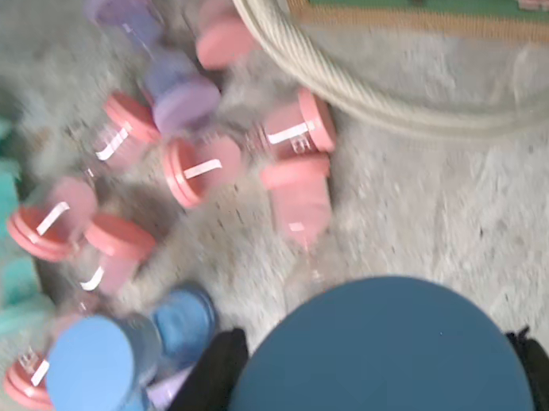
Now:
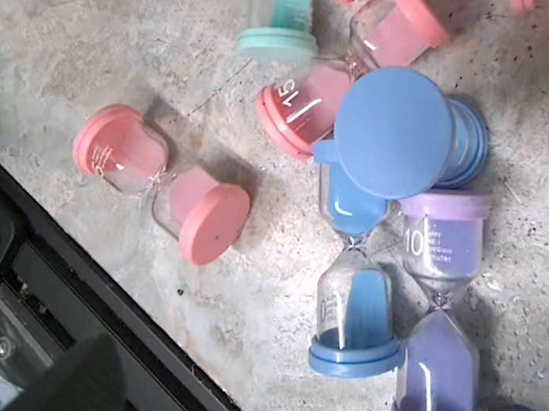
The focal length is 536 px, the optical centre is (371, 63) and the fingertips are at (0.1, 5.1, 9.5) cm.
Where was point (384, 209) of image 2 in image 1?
[142, 410]
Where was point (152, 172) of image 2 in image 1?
out of view
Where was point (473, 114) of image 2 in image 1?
[194, 294]
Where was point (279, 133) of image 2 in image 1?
[31, 400]
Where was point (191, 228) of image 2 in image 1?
out of view
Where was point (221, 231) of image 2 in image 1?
out of view
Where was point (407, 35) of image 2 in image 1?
[120, 259]
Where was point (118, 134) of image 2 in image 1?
out of view
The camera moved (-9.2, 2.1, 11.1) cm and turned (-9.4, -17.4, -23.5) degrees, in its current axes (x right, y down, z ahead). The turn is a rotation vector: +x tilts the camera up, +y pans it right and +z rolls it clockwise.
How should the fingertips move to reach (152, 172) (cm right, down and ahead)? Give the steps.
Match in image 1: out of view, so can't triangulate
Depth ~ 31.1 cm
Right of the camera ~ -12.7 cm
Down from the camera ~ 5.9 cm
Offset = (right, down, depth) - fingertips = (-12.7, 5.9, 31.1) - (0.1, 5.1, 9.5) = (-12.8, 0.8, 21.6) cm
Between the fingers? no
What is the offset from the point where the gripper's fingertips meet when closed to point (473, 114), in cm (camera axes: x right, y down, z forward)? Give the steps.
Match in image 1: (194, 294)
Lens distortion: small
With the camera's turn undone = (194, 294) rotated by (9.4, 17.4, 23.5) degrees = (312, 138)
Shift in x = 312 - 473 = -161 px
Pixels from centre = 312 - 371 = -59 px
Depth = (focal length * move right - pixels from centre * move ahead) / shift = (536 * (-9.2) - (-59) * 11.1) / (-161) = (-4931.2 - (-654.9)) / (-161) = -4276.3 / (-161) = 26.6 cm
Right of the camera = (x - centre x) * depth / focal length = (473 - 371) * 26.6 / 536 = 5.1 cm
Down from the camera = (y - centre y) * depth / focal length = (114 - 63) * 26.6 / 536 = 2.5 cm
Offset = (right, down, depth) - fingertips = (5.1, 2.5, 26.6) - (0.1, 5.1, 9.5) = (5.0, -2.6, 17.1) cm
Between the fingers? no
